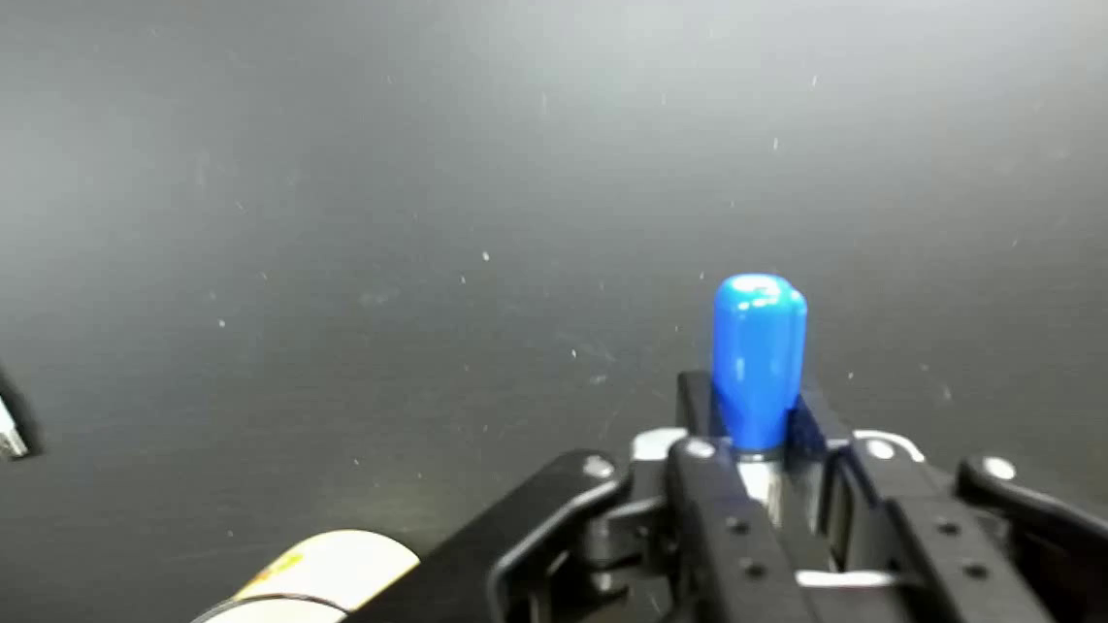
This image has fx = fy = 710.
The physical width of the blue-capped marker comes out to 0.02m.
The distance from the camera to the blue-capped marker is 0.15m.
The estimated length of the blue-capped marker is 0.04m.
